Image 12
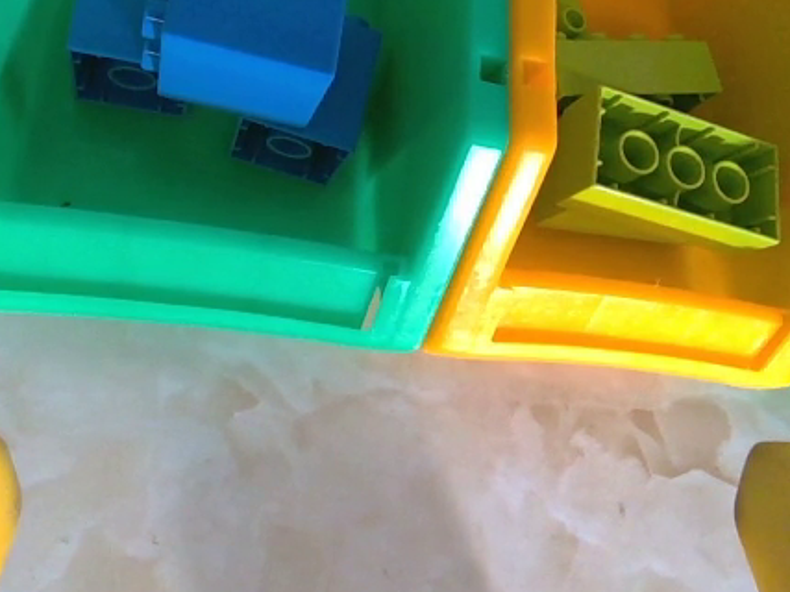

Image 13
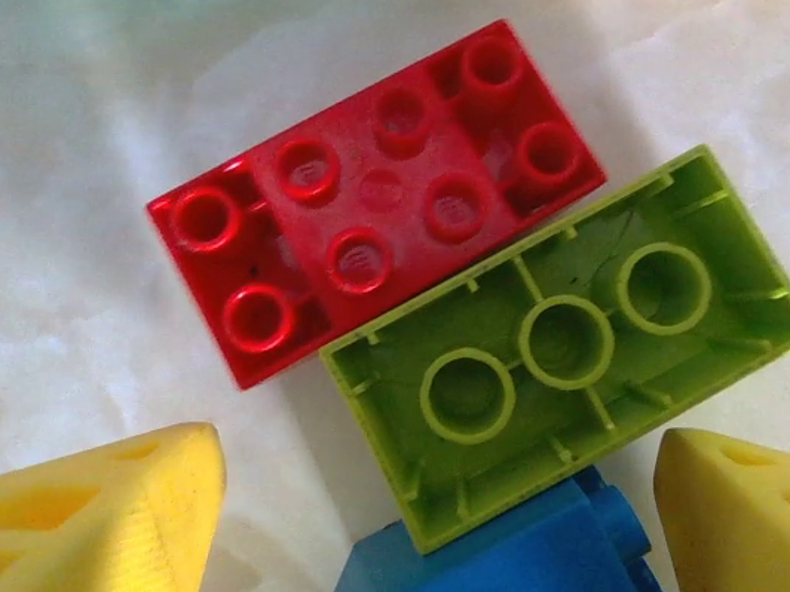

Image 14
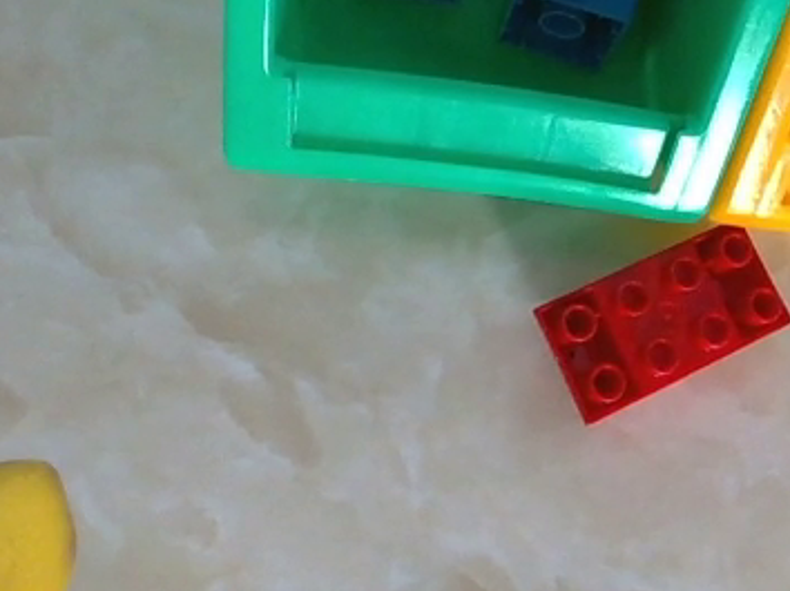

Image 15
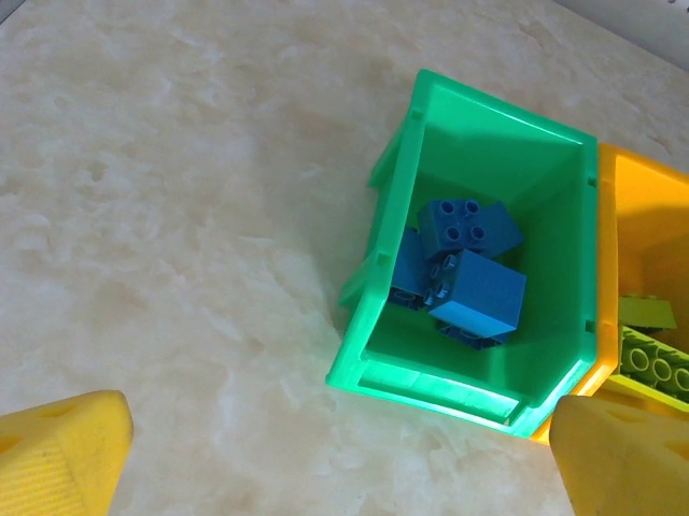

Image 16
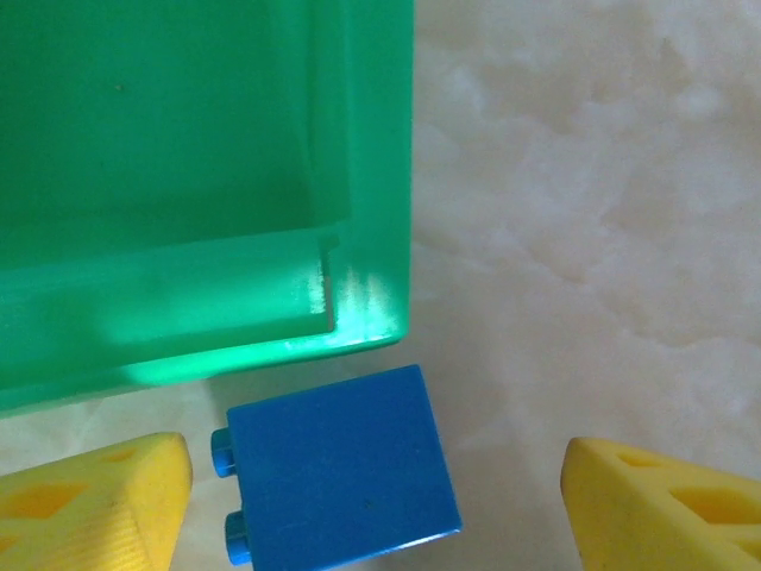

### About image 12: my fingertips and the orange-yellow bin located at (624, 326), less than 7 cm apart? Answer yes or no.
No.

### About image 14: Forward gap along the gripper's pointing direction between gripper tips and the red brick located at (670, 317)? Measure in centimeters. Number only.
12.0

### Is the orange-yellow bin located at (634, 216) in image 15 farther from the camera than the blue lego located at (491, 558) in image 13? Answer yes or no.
Yes.

